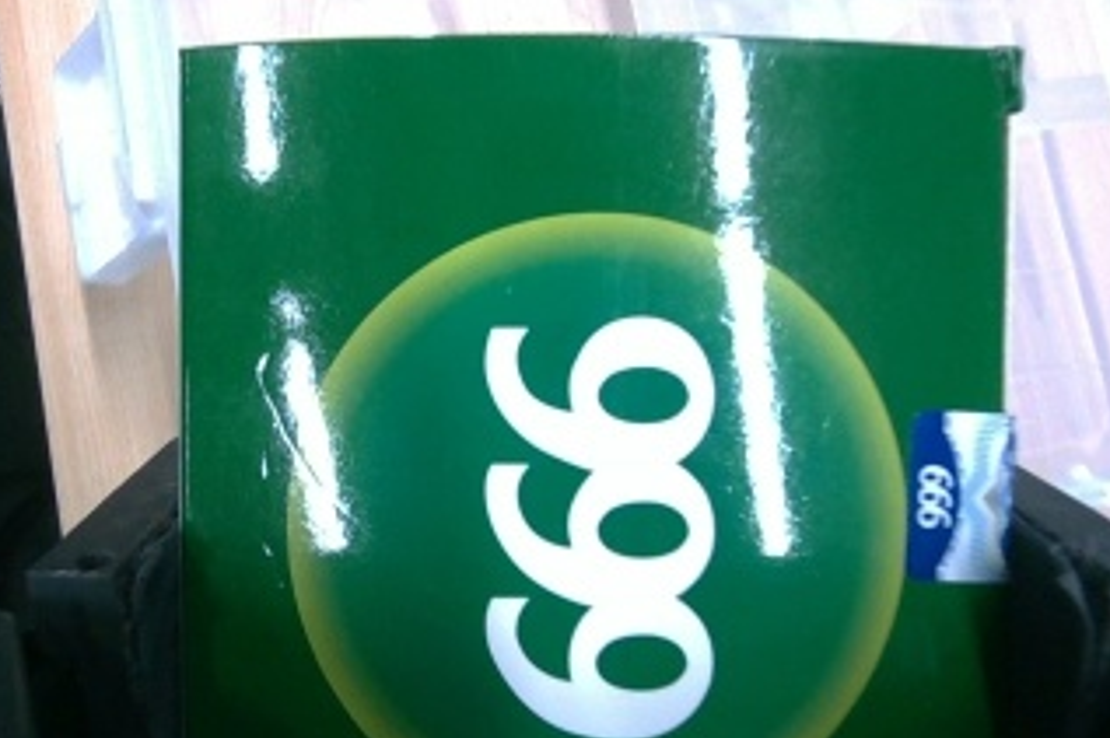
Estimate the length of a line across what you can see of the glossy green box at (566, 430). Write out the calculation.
Real size ≈ 6.8 cm
Edges: (183, 432), (908, 429)
Size in the image = √((908 − 183)² + (432 − 429)²) = 725 px
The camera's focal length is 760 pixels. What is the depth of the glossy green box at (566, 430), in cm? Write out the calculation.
Depth = focal length × real size / size in the image = 760 × 6.8 / 725 = 7.1 cm
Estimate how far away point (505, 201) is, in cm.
6.9
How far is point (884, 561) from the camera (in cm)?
7.1
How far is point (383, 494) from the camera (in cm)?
7.0
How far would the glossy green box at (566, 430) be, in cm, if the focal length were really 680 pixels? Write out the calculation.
Depth = focal length × real size / size in the image = 680 × 6.8 / 725 = 6.4 cm
